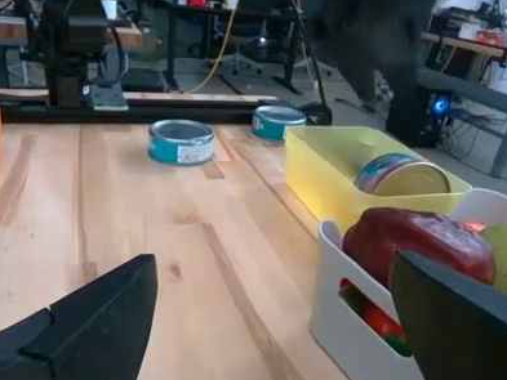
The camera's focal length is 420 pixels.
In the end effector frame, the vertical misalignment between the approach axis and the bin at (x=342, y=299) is 0.089 m down.
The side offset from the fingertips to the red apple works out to 0.082 m to the right.
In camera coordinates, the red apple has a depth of 0.217 m.
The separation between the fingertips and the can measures 0.309 m.
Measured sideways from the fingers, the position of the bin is 0.050 m to the right.
